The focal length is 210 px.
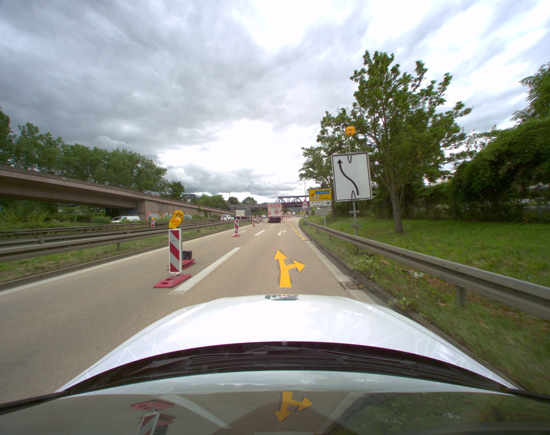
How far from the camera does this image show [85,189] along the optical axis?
101 ft

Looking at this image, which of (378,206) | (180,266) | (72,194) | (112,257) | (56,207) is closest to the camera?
(180,266)

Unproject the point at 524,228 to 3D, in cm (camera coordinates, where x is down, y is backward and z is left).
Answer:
(45, -787, -941)

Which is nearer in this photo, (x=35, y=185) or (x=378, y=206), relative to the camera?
(x=378, y=206)

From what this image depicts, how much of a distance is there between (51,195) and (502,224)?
45.4 meters

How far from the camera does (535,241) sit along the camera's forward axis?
5.62 metres

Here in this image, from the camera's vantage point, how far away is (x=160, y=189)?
69.1 metres

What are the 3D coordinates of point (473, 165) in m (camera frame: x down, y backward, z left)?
(-2.37, -9.71, -9.16)

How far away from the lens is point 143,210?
4158 cm

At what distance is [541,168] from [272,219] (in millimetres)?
31360

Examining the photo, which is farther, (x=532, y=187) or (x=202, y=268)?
(x=532, y=187)

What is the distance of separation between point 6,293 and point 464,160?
1759 cm

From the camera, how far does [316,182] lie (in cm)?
2763

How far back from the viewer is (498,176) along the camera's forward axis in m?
9.71

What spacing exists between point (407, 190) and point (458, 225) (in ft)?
24.1

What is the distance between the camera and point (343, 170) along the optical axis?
7110 mm

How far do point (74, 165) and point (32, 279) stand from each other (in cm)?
5451

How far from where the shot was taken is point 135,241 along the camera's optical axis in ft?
36.0

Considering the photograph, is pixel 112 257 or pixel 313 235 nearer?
pixel 112 257

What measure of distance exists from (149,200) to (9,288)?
1739 inches

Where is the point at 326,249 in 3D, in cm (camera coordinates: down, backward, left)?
(138, -869, -199)

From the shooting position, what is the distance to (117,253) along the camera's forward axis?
801cm

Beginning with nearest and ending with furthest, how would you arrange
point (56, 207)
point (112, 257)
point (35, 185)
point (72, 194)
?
point (112, 257), point (35, 185), point (72, 194), point (56, 207)
